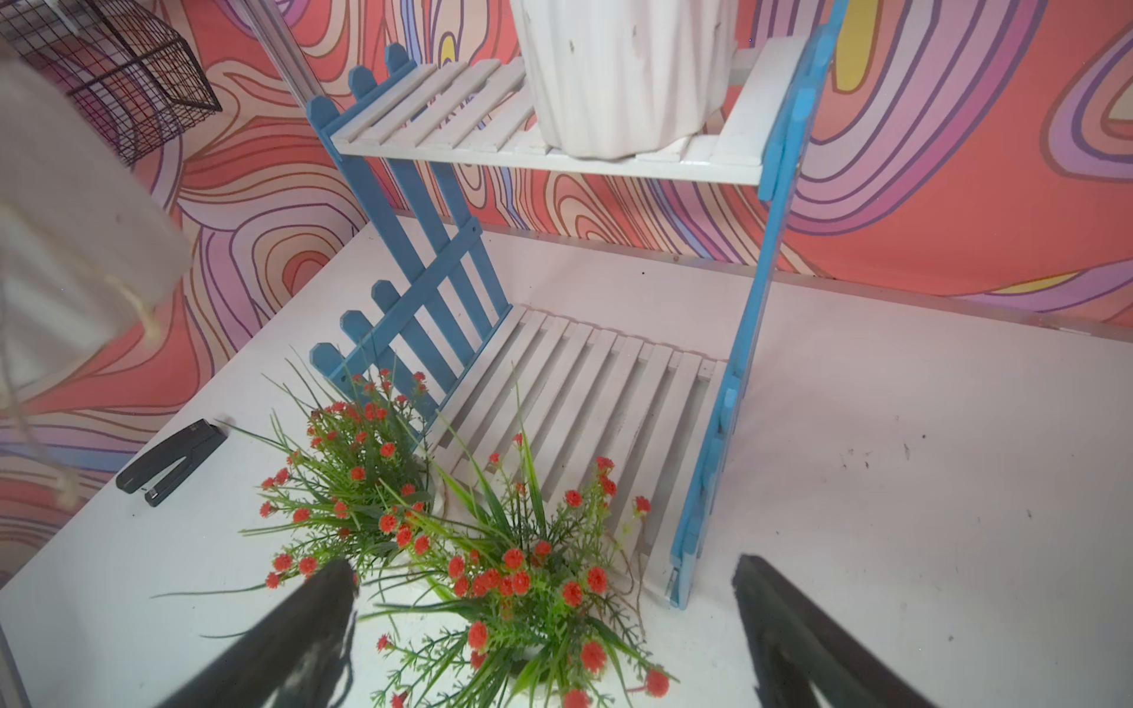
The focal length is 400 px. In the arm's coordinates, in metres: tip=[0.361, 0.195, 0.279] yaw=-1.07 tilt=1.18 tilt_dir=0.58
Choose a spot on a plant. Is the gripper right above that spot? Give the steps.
Plant: pixel (517, 569)
Going straight down, the gripper lands at: (597, 637)
Offset right in the image ≈ -0.037 m
Offset up in the image ≈ 0.027 m
Image right, in the arm's axes = (cos(yaw), sin(yaw)) = (cos(-1.07), sin(-1.07)) = (0.480, -0.877)
Image up, in the arm's axes = (-sin(yaw), cos(yaw)) = (0.877, 0.480)
Move = offset right * image right + offset up * image up = -0.037 * (0.480, -0.877) + 0.027 * (0.877, 0.480) = (0.006, 0.045) m
Target = tip + move = (0.361, 0.195) + (0.006, 0.045) = (0.367, 0.240) m
Length of the move = sqrt(0.006^2 + 0.045^2) = 0.045 m
Lined up (within 0.02 m)? 0.045 >= 0.02, so no
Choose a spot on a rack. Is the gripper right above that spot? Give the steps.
Rack: pixel (627, 399)
Going straight down, the gripper lands at: (597, 637)
Offset right in the image ≈ 0.029 m
Offset up in the image ≈ 0.217 m
Image right, in the arm's axes = (cos(yaw), sin(yaw)) = (cos(-1.07), sin(-1.07)) = (0.480, -0.877)
Image up, in the arm's axes = (-sin(yaw), cos(yaw)) = (0.877, 0.480)
Move = offset right * image right + offset up * image up = 0.029 * (0.480, -0.877) + 0.217 * (0.877, 0.480) = (0.204, 0.079) m
Target = tip + move = (0.361, 0.195) + (0.204, 0.079) = (0.565, 0.274) m
Length of the move = sqrt(0.204^2 + 0.079^2) = 0.219 m
Lined up (within 0.02 m)? 0.219 >= 0.02, so no
